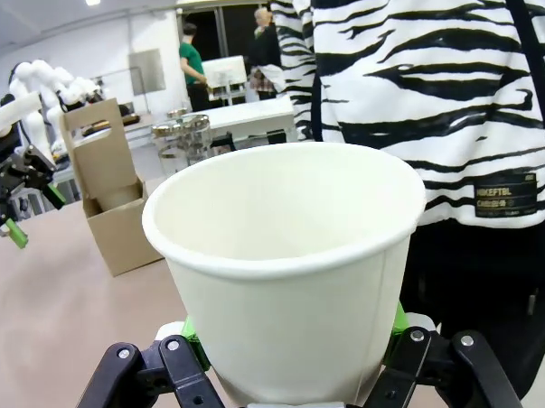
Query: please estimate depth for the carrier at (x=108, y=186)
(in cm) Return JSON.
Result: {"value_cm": 46.1}
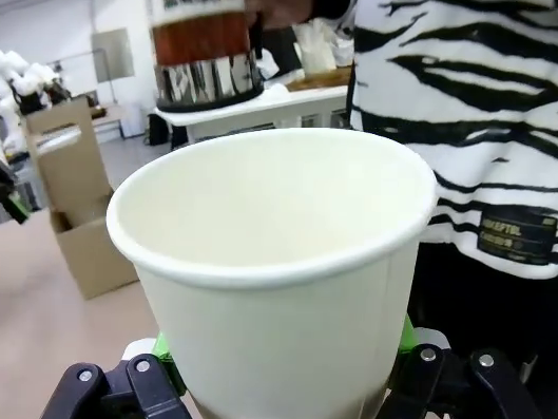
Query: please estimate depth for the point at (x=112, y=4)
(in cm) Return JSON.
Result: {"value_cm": 534.8}
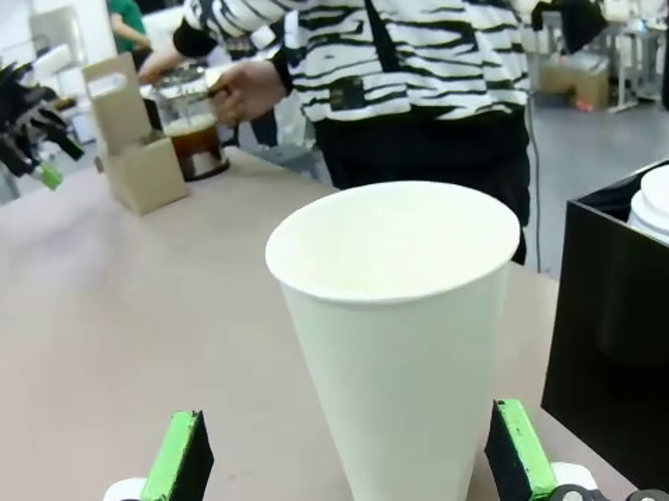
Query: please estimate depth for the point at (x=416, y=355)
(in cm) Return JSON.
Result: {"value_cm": 15.4}
